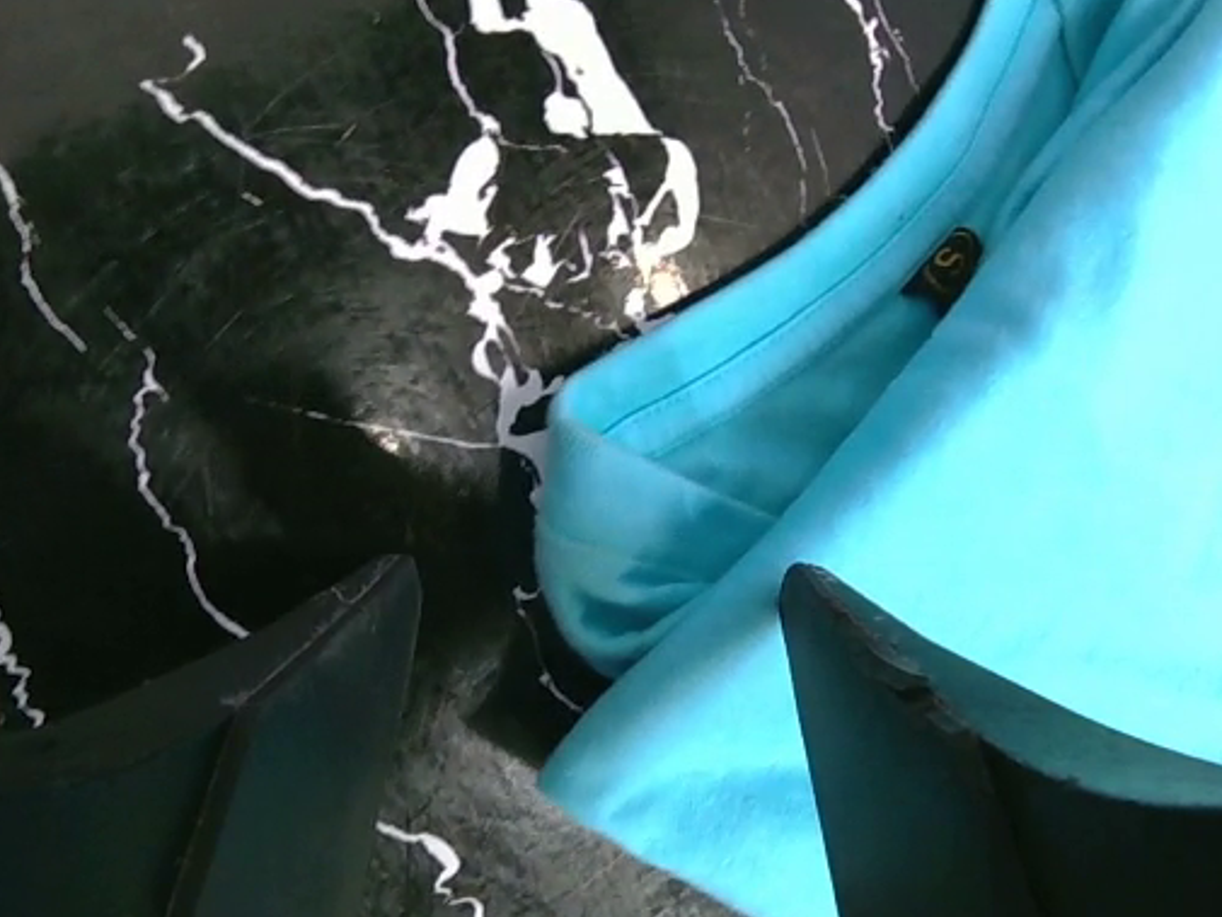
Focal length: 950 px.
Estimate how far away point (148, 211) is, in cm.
13.1
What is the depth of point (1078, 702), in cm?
18.9
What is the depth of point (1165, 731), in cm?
20.0
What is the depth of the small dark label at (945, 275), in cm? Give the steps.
Real span ≈ 1.6 cm
Edges: (926, 298), (976, 239)
Apparent span = sqrt((976 - 926)^2 + (298 - 239)^2) = 77 px
Distance = focal length * real span / apparent span = 950 * 1.6 / 77 = 19.7 cm
